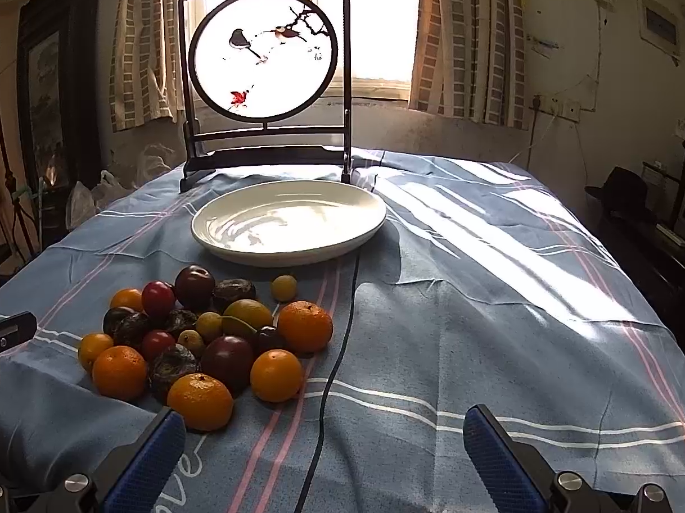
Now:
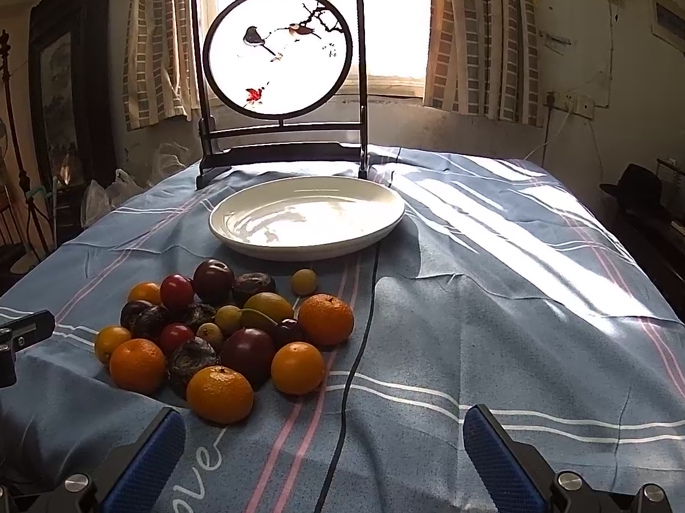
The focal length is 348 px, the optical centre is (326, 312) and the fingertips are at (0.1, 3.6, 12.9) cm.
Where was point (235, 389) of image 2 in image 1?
[215, 396]
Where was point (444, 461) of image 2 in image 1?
[421, 468]
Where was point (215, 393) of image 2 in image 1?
[195, 401]
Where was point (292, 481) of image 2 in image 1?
[271, 488]
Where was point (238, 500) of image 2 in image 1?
[219, 507]
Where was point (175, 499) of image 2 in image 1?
[158, 506]
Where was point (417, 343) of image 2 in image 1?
[395, 350]
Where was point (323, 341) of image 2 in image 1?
[302, 348]
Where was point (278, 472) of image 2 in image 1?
[256, 479]
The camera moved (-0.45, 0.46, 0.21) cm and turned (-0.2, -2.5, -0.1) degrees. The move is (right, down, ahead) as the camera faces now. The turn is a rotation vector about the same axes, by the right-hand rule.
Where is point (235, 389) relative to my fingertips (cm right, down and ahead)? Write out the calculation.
Match in image 1: (215, 396)
Lens distortion: small
Corrected for the turn = (215, 396) rotated by (0.2, 2.5, 0.1) degrees = (231, 393)
Shift in x = 231 - 235 = -4 px, too small to triangulate
Estimated depth ≈ 20.3 cm
Right of the camera ≈ -5.5 cm
Down from the camera ≈ 4.7 cm
From the fingertips = (right, down, depth) - fingertips = (-5.5, 4.7, 20.3) - (0.1, 3.6, 12.9) = (-5.6, 1.1, 7.4) cm
Between the fingers? no
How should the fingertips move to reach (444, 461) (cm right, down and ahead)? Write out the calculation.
Match in image 1: (421, 468)
Lens distortion: too large to triangulate
Estimated depth ≈ 17.4 cm
Right of the camera ≈ 6.6 cm
Down from the camera ≈ 8.4 cm
From the fingertips = (right, down, depth) - fingertips = (6.6, 8.4, 17.4) - (0.1, 3.6, 12.9) = (6.5, 4.8, 4.5) cm
Between the fingers? no
